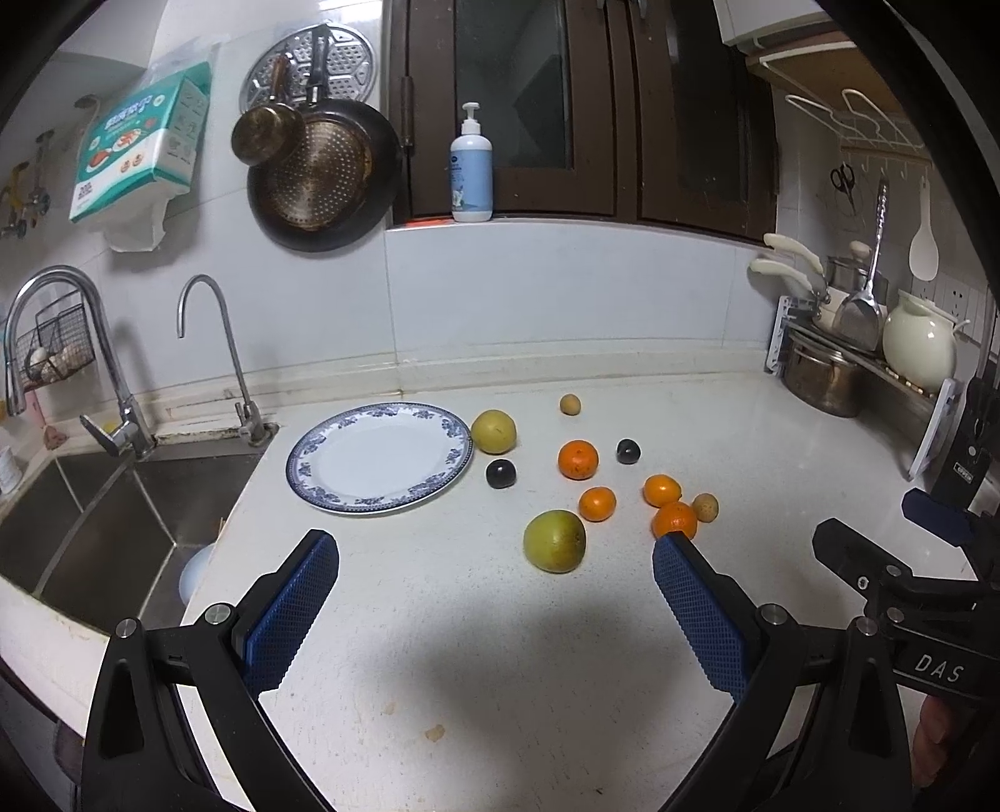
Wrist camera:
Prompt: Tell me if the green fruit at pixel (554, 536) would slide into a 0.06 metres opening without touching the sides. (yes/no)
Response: yes

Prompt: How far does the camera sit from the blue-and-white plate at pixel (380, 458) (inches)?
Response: 16.6 inches

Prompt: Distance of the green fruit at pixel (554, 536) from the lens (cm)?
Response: 26.8 centimetres

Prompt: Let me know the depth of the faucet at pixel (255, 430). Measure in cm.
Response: 47.9 centimetres

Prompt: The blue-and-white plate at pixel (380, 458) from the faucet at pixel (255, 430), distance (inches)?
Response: 8.9 inches

